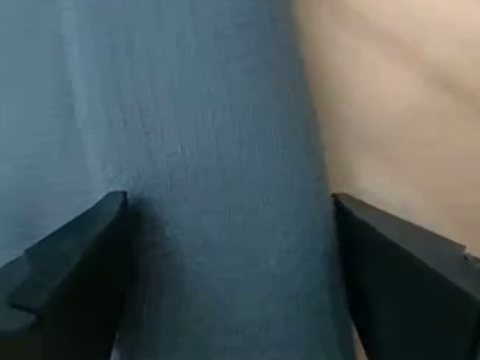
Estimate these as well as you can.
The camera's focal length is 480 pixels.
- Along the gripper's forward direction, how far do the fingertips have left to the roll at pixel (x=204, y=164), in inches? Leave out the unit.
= 0.4
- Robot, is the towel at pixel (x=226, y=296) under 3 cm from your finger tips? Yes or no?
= yes
